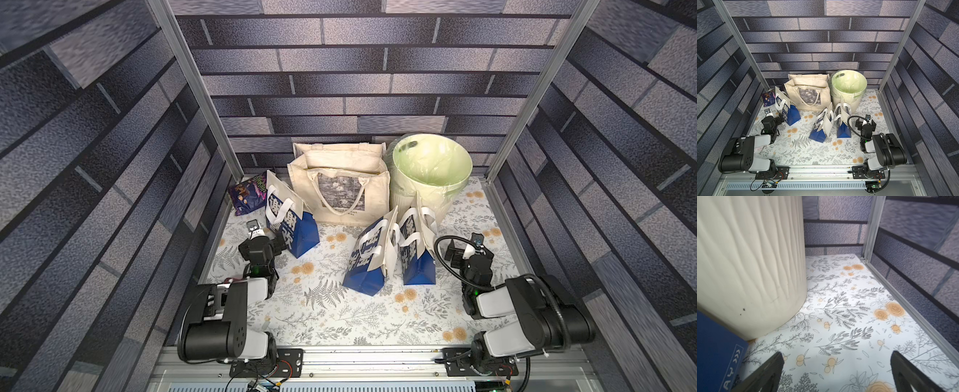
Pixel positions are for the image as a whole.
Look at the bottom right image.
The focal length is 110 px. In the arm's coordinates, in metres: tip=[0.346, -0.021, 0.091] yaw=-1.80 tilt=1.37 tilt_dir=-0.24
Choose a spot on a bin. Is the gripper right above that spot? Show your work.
Bin: at (736, 255)
Spot straight below the gripper: (833, 387)
Error right in the image ≈ -0.101 m
Error up in the image ≈ 0.063 m
Image right, in the arm's axes = (cos(yaw), sin(yaw)) = (cos(-1.80), sin(-1.80)) = (-0.227, -0.974)
Image up, in the arm's axes = (-sin(yaw), cos(yaw)) = (0.974, -0.227)
Move = error right · image right + error up · image up = -0.101 · (-0.227, -0.974) + 0.063 · (0.974, -0.227) = (0.084, 0.084) m
New position = tip + move = (0.346, -0.021) + (0.084, 0.084) = (0.430, 0.063) m
Distance to move = √(0.084² + 0.084²) = 0.119 m
Lined up (within 0.02 m)? 0.119 ≥ 0.02, so no
